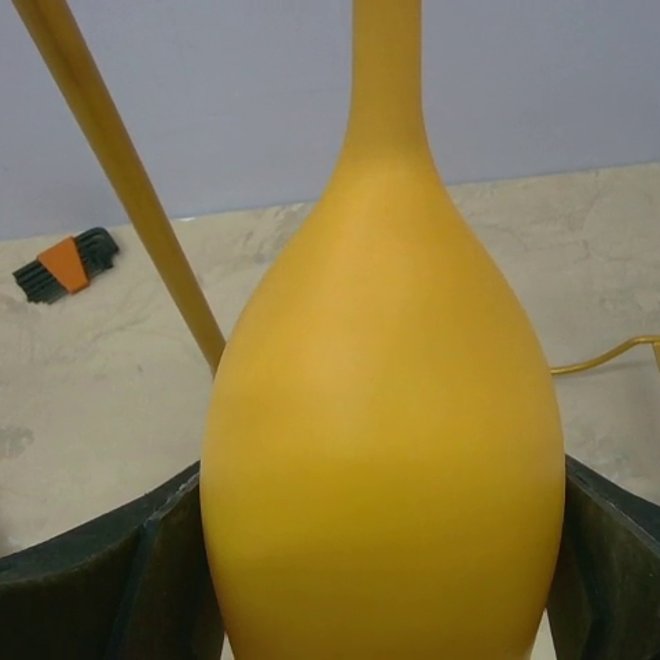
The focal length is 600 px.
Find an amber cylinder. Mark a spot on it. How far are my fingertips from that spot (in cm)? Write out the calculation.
Where the fingertips would meet: pixel (389, 444), depth ~ 14.8 cm
Amber cylinder: pixel (384, 464), depth ~ 8.4 cm
Ahead = object depth - fingertip depth = 8.4 - 14.8 = -6.4 cm
Right of the fingertips ~ 0.0 cm
Down from the fingertips ~ -0.8 cm
Total distance = sqrt(ahead**2 + right**2 + down**2) = sqrt((-6.4)**2 + 0.0**2 + (-0.8)**2) = 6.4 cm
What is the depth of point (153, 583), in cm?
8.5
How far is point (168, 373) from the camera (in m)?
0.415
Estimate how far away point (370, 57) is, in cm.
8.5
